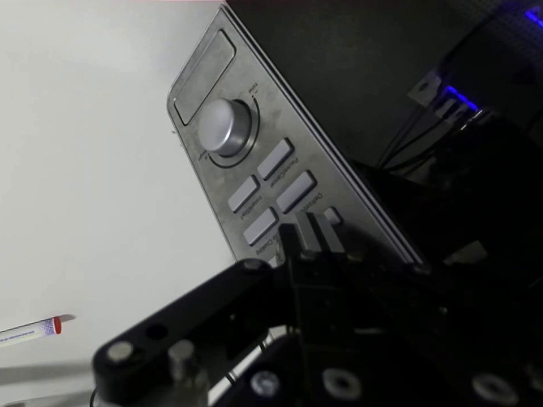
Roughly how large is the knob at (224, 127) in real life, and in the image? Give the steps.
Real size ≈ 3.1 cm
Endpoints: (221, 157), (228, 99)
Size in the image = √((228 - 221)² + (157 - 99)²) = 58 px
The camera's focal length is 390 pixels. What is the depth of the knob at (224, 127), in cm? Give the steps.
Distance from the camera = focal length × real size / size in the image = 390 × 3.1 / 58 = 20.8 cm
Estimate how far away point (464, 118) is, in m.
0.779
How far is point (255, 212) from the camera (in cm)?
20.0
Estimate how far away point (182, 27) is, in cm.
25.6
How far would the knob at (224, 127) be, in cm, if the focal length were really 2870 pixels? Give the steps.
Distance from the camera = focal length × real size / size in the image = 2870 × 3.1 / 58 = 153.4 cm
